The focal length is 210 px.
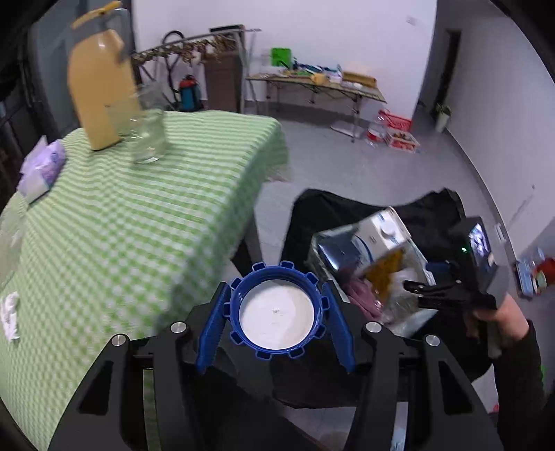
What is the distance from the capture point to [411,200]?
1279mm

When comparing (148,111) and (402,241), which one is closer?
(148,111)

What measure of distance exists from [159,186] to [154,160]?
0.068 meters

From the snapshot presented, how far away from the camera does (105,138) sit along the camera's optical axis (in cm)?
29.1

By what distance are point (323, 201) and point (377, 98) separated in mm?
1395

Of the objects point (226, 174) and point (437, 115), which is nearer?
point (226, 174)

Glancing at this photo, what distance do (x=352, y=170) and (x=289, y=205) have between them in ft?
1.994

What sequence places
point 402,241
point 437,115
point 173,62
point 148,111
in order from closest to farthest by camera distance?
point 148,111
point 402,241
point 173,62
point 437,115

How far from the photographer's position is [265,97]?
1.975 m

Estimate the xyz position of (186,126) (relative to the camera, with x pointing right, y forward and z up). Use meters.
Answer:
(-0.152, 0.316, 0.184)

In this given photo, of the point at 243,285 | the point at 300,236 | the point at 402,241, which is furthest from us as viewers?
the point at 300,236

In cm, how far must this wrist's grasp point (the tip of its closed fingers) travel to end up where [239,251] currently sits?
39.5

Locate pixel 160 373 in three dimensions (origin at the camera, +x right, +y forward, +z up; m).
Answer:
(-0.035, 0.048, -0.043)

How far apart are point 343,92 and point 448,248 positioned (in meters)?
1.800

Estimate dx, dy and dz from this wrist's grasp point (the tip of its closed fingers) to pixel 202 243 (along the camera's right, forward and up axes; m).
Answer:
(-0.063, 0.052, 0.026)

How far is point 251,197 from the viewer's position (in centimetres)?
27.0

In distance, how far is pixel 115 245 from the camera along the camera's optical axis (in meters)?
0.171

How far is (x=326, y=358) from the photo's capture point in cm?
38.2

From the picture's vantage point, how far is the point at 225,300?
0.340ft

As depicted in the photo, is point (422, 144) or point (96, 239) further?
point (422, 144)

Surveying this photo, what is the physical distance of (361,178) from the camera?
1.378 meters

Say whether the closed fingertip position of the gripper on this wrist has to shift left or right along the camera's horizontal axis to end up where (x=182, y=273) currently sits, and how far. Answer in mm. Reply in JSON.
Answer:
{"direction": "left", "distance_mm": 75}

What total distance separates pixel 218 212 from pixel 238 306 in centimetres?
11.8

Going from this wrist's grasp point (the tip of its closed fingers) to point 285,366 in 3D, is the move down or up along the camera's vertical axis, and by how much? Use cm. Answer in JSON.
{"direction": "down", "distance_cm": 23.2}

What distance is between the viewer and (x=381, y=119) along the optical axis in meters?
1.545

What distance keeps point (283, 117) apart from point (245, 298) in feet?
7.168

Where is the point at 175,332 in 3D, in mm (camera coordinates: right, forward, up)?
(-37, 68, -38)
